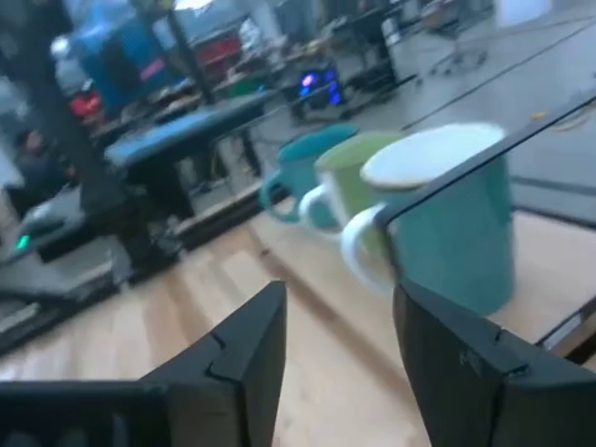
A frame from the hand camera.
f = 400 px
Straight-line distance, the point at 363,81 to the mugs at 448,229: four hundred seventy-seven centimetres.
The depth of the mugs at 448,229 is twenty-five centimetres.
The point at 406,244 lies at roughly twenty-seven centimetres from the camera.
The point at 540,89 has a depth from the camera of three hundred twenty-five centimetres.
